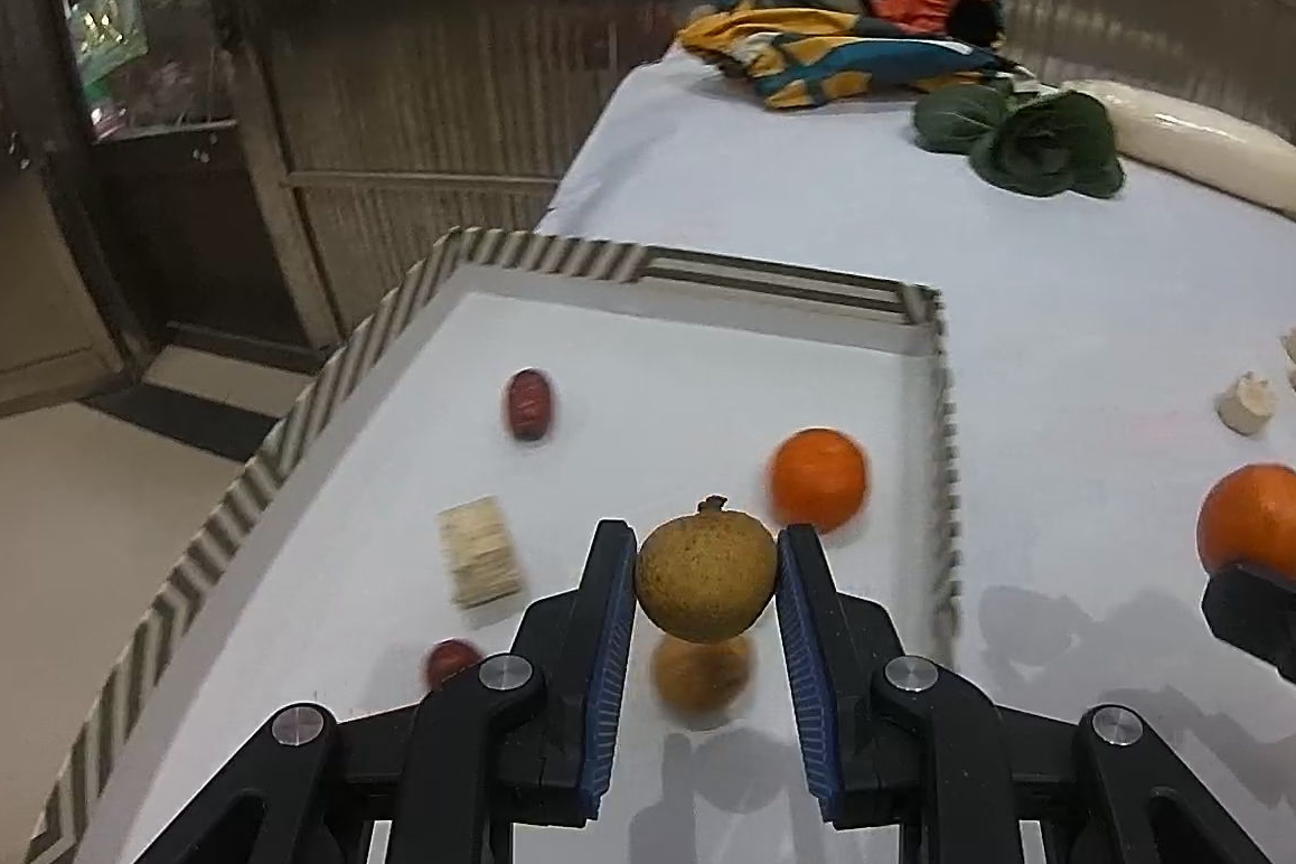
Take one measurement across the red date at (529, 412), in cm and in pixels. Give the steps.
Real span ≈ 2.9 cm
Opposite edges: (529, 368), (529, 442)
Apparent span = 442 - 368 = 74 px
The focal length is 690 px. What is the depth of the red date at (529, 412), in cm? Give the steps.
Depth = focal length · real span / apparent span = 690 · 2.9 / 74 = 27.0 cm
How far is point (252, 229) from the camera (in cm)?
117.8
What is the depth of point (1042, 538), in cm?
22.7
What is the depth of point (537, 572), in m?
0.21
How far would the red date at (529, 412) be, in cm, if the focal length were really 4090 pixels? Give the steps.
Depth = focal length · real span / apparent span = 4090 · 2.9 / 74 = 160.3 cm
